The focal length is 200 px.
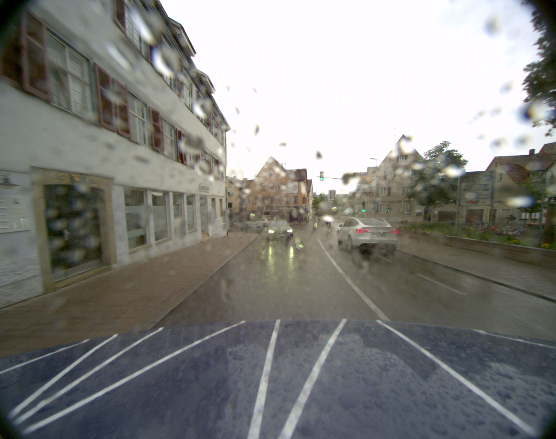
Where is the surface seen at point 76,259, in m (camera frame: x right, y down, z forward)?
(-4.95, 0.92, 4.78)

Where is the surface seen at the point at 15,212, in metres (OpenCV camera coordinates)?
(-4.70, -0.16, 3.49)

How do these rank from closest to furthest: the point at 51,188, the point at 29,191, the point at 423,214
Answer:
the point at 29,191 < the point at 51,188 < the point at 423,214

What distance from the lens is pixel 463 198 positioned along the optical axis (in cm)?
1030

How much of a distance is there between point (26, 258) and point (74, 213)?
202 centimetres

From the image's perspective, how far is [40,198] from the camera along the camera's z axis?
3988mm

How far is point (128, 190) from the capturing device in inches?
242

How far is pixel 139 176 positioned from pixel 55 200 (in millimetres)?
2521

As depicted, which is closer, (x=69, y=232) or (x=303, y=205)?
(x=69, y=232)

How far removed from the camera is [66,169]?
4.29 m

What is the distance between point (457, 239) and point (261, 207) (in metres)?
36.4

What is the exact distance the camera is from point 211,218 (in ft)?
46.4

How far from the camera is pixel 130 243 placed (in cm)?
649

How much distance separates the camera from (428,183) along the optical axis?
15907mm

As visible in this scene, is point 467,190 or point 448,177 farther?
point 448,177

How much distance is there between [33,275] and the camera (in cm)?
369

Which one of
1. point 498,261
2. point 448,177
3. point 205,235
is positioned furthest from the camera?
point 448,177

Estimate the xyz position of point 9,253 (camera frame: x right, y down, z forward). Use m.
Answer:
(-4.69, 0.54, 3.40)

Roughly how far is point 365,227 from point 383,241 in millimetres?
829

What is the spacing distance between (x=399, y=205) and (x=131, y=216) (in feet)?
132

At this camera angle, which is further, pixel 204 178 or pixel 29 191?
pixel 204 178

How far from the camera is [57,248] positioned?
4313mm

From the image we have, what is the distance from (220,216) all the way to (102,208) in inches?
452
